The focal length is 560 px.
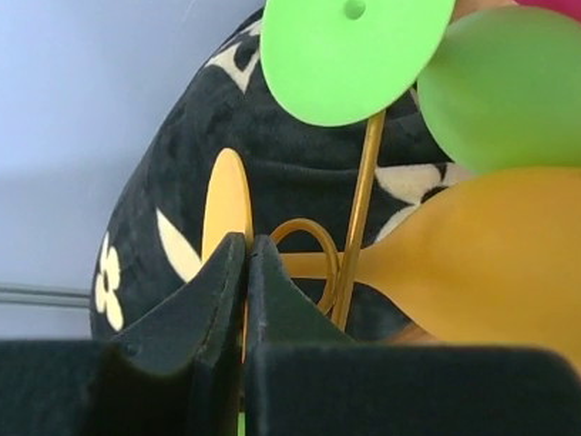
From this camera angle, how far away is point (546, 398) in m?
0.033

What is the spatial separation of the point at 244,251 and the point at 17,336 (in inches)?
40.64

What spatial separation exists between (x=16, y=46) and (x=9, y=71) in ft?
0.132

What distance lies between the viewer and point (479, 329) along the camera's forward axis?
19.0 centimetres

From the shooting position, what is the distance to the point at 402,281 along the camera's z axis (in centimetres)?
19.4

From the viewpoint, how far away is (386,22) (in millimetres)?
153

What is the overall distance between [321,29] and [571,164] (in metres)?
0.116

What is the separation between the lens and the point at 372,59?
15.5 centimetres

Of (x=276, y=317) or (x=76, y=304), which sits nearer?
(x=276, y=317)

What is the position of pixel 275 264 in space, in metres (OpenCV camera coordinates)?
(-0.003, 0.010, 0.119)

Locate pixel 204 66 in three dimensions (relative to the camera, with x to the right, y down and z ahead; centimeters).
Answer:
(-8.7, -15.3, 54.8)

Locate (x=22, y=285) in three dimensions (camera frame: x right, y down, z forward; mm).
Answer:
(-508, 127, 1039)

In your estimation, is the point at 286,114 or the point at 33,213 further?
the point at 33,213

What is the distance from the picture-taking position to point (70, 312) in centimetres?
109.1

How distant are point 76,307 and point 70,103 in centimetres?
54.2

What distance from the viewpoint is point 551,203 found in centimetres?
19.1

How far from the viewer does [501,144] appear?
0.219 m

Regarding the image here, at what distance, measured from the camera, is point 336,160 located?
42.8 cm

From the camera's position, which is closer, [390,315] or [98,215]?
[390,315]

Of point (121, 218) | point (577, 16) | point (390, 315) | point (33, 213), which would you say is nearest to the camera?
point (577, 16)

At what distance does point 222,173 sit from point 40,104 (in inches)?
23.58

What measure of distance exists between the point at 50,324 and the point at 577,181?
41.29 inches

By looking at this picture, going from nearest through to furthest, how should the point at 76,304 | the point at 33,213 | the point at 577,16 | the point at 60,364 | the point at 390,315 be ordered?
the point at 60,364, the point at 577,16, the point at 390,315, the point at 33,213, the point at 76,304
